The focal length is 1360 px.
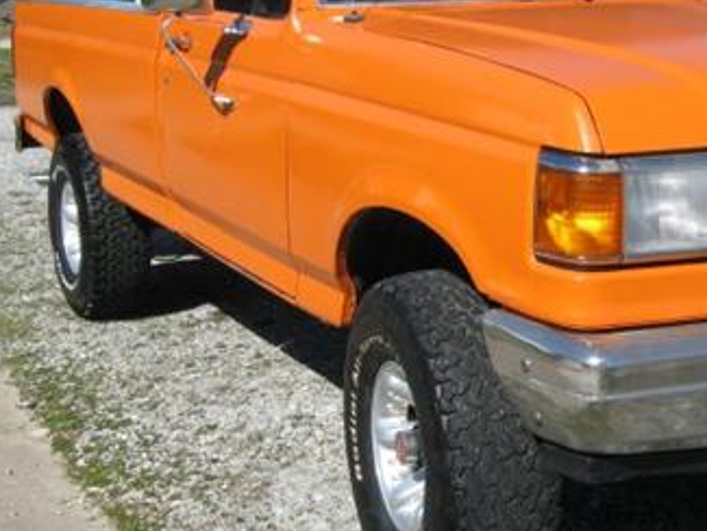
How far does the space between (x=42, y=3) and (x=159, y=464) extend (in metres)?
3.01

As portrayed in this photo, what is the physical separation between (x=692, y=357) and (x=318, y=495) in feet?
6.38

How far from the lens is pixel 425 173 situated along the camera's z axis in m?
3.28

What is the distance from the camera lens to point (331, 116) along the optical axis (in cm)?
374

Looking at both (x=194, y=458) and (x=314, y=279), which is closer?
(x=314, y=279)

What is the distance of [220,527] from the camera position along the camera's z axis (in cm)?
426

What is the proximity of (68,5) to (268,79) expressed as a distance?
2.56 metres

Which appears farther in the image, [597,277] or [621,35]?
[621,35]

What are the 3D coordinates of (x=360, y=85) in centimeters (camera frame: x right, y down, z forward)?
(2, -48, 362)

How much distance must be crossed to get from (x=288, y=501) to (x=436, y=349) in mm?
1393

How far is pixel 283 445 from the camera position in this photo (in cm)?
490

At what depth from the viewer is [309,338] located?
244 inches

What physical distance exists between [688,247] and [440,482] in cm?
83

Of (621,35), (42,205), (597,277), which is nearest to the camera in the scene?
(597,277)

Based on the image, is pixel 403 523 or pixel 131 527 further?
pixel 131 527

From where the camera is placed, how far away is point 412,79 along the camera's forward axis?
11.0 feet

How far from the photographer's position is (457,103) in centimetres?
316

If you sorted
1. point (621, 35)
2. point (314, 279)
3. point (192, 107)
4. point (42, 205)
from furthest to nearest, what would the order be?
1. point (42, 205)
2. point (192, 107)
3. point (314, 279)
4. point (621, 35)

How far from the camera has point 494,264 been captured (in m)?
3.03

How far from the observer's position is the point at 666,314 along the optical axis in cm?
284

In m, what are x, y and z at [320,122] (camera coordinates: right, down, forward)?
(-0.09, -0.40, 3.80)

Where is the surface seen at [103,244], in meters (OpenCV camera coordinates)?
(-1.11, -0.09, 6.18)

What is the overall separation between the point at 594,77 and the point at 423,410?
0.89 m
